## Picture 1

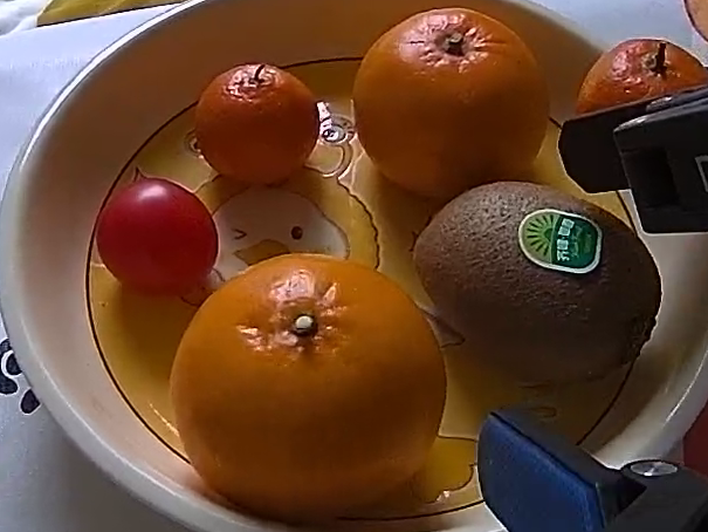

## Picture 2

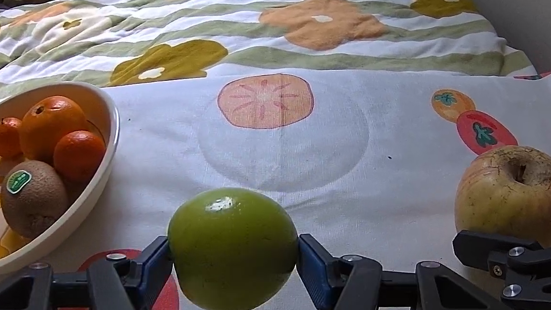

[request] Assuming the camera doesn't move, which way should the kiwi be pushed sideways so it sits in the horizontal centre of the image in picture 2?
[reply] right
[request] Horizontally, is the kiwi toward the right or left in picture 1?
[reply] right
